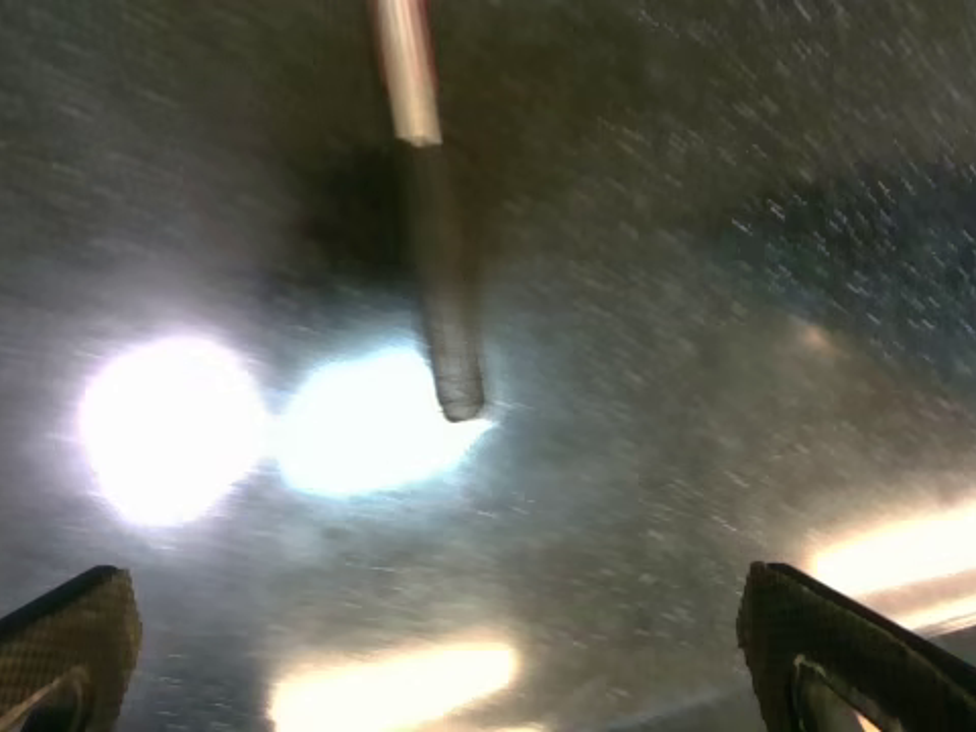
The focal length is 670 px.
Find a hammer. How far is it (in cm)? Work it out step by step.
Position in the image: (444, 285)
Edges: (408, 212), (458, 204)
Size in pixels = √((458 − 408)² + (212 − 204)²) = 51 px
True size ≈ 1.4 cm
Distance from the camera = focal length × true size / size in pixels = 670 × 1.4 / 51 = 18.4 cm
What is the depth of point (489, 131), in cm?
18.6
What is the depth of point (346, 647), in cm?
22.2
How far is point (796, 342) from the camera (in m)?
0.214
